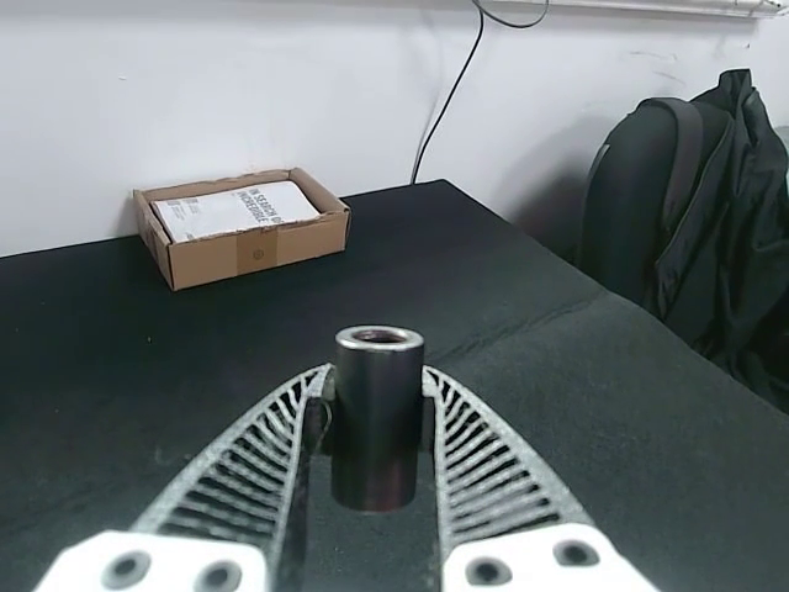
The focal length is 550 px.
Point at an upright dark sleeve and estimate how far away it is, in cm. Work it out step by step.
Position in the image: (379, 413)
Edges: (333, 415), (420, 422)
Apparent size = √((420 - 333)² + (422 - 415)²) = 87 px
Actual size ≈ 2.0 cm
Distance from the camera = focal length × actual size / apparent size = 550 × 2.0 / 87 = 12.6 cm
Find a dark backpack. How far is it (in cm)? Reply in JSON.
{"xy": [697, 210], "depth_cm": 81.2}
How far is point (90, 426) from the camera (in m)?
0.388
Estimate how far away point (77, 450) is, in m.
0.372
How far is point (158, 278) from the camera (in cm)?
52.4
